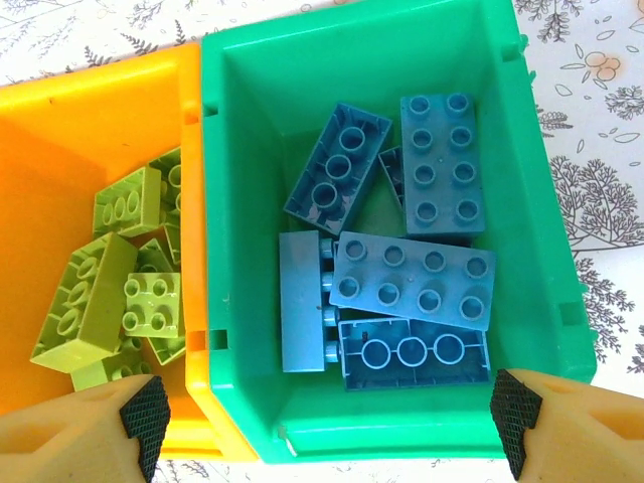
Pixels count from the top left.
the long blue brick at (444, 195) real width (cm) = 3.0
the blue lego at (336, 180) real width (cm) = 3.3
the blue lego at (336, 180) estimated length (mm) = 62
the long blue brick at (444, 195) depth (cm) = 16.0
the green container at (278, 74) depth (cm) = 17.2
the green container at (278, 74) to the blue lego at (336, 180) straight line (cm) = 5.5
